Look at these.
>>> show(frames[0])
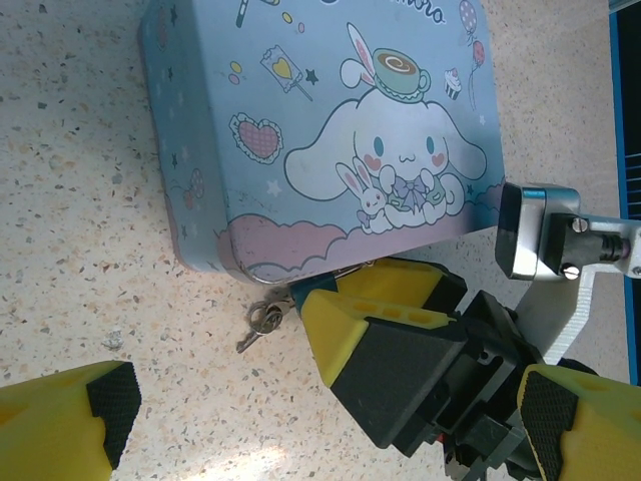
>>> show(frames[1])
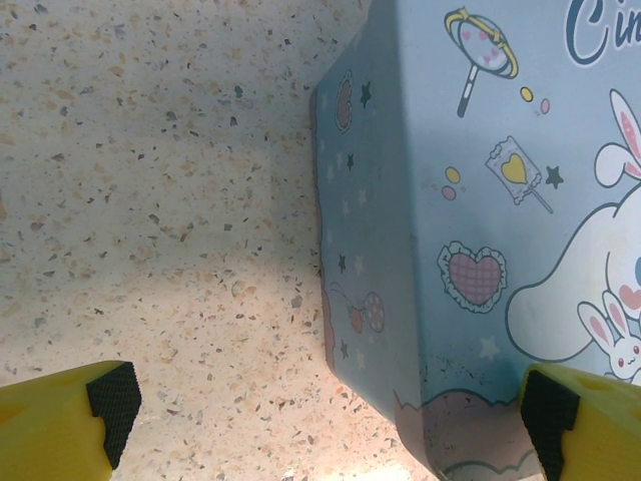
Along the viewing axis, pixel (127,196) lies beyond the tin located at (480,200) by 0.05 m.
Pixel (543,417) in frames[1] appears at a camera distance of 0.08 m.
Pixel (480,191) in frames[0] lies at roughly 0.21 m from the camera.
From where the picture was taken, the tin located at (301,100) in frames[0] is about 0.15 m away.
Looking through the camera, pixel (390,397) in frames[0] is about 0.16 m away.
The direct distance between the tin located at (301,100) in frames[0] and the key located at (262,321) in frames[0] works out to 0.12 m.
